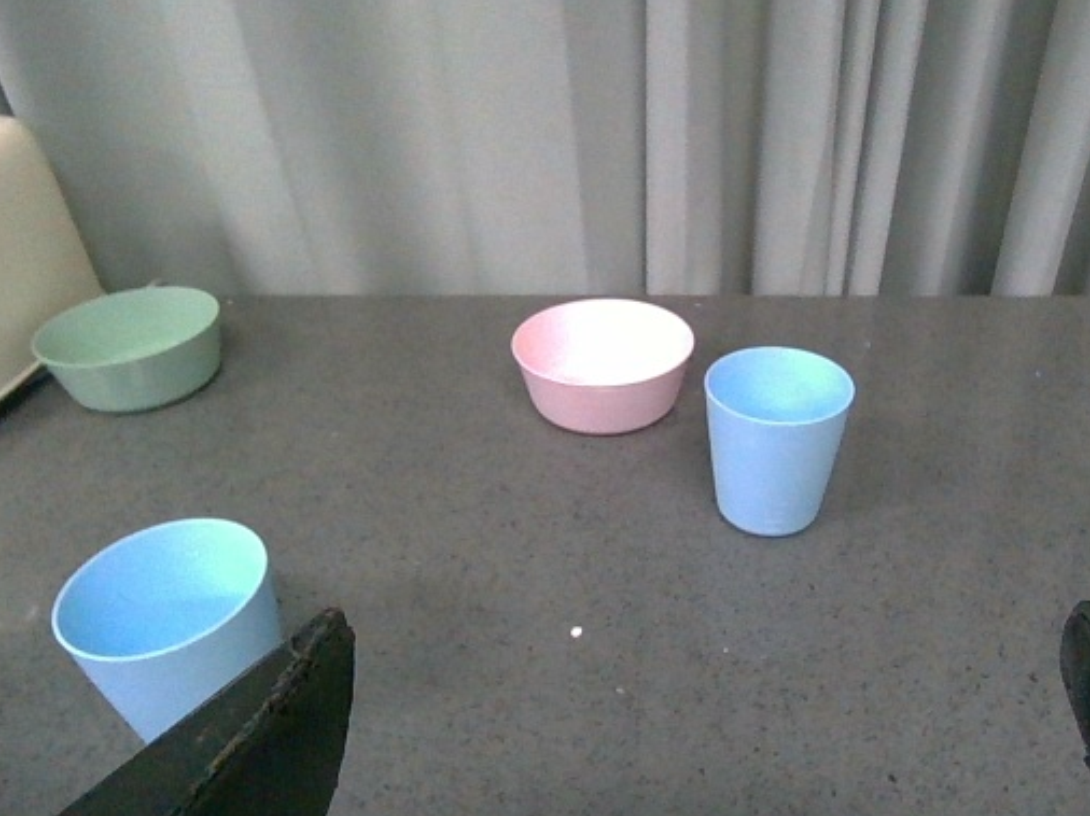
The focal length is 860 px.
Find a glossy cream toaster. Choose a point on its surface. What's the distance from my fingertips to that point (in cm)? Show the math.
Where the fingertips would meet: at (701, 629), depth ≈ 10.0 cm
Glossy cream toaster: at (18, 265), depth ≈ 60.6 cm
Forward = object depth − fingertip depth = 60.6 − 10.0 = 50.6 cm
Right of the fingertips ≈ -44.7 cm
Down from the fingertips ≈ -14.4 cm
Straight-line distance = √(forward² + right² + down²) = √(50.6² + (-44.7)² + (-14.4)²) = 69.0 cm
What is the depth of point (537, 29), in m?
0.61
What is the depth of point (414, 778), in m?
0.35
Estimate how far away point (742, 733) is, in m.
0.36
